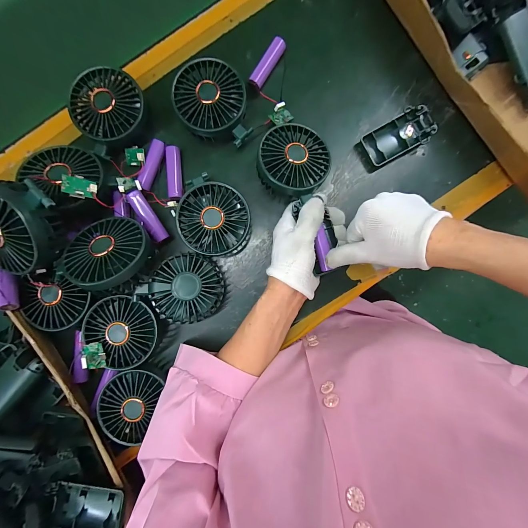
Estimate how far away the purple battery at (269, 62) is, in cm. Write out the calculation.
Edge pixels: (282, 38), (254, 84)
Physical size: about 7.2 cm
Size in the image = sqrt((282 - 254)^2 + (84 - 38)^2) = 54 px
Focal length: about 260 px
Distance from the camera = focal length * physical size / size in the image = 260 * 7.2 / 54 = 34.7 cm
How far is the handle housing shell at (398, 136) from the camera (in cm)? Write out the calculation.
Edge pixels: (366, 154), (431, 117)
Physical size: about 10.0 cm
Size in the image = sqrt((431 - 366)^2 + (154 - 117)^2) = 75 px
Distance from the camera = focal length * physical size / size in the image = 260 * 10.0 / 75 = 34.7 cm
